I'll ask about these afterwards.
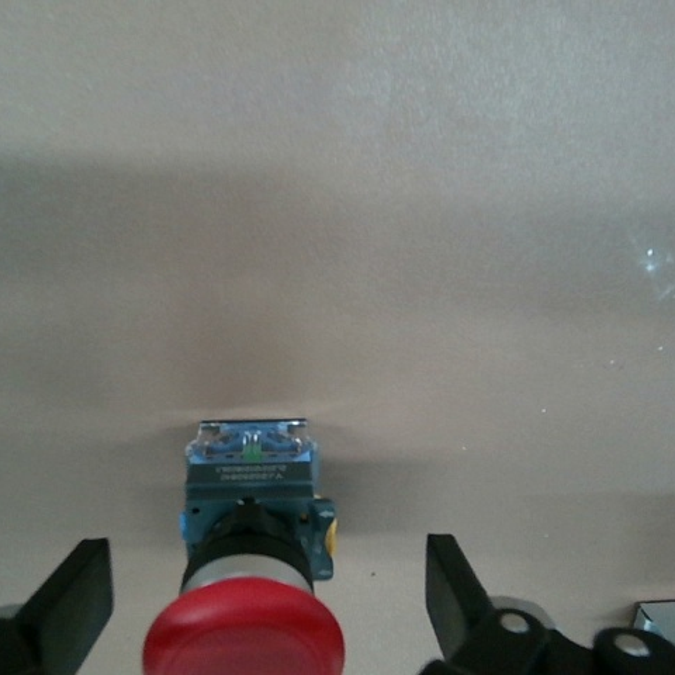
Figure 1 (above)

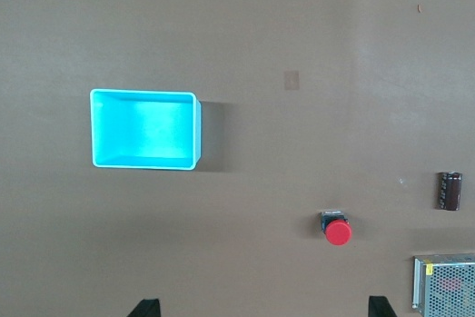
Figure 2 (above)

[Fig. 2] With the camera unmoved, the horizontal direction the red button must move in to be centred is left.
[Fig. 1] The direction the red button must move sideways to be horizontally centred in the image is right.
